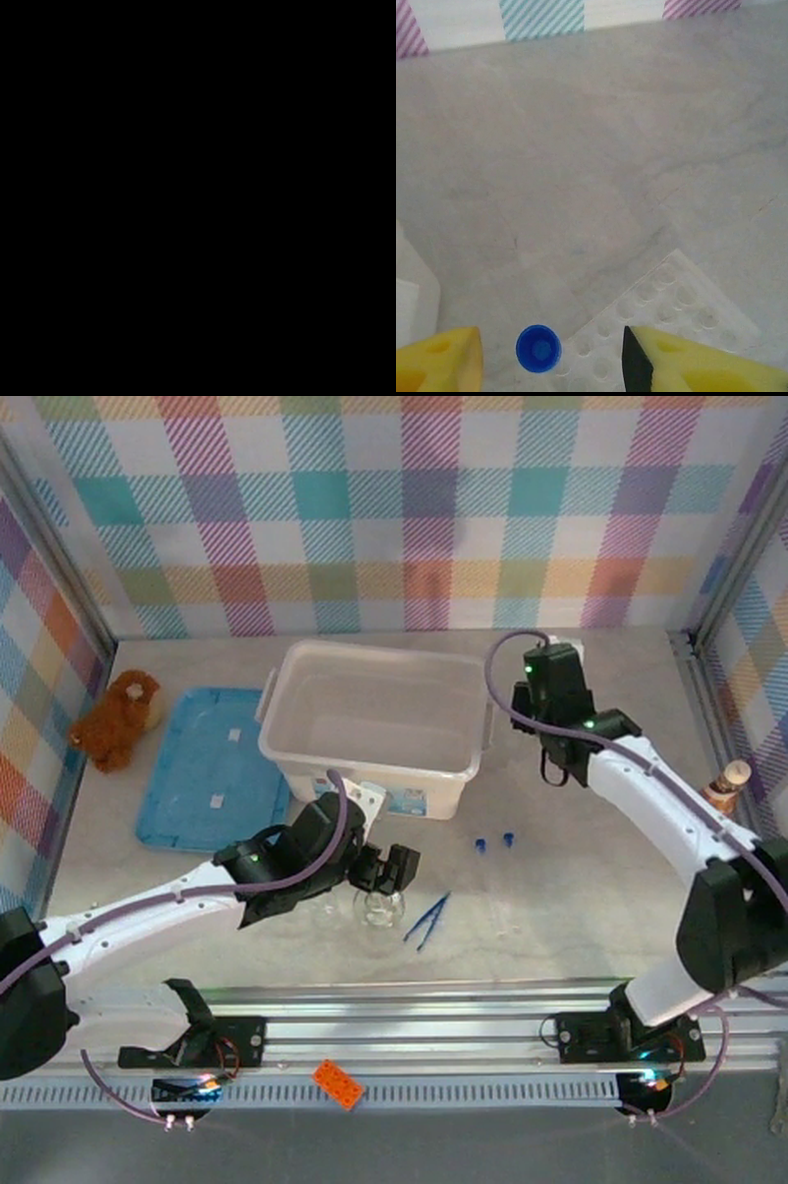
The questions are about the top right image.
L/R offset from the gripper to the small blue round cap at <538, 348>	4mm left
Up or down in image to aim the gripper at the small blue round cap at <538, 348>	down
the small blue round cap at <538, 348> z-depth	132mm
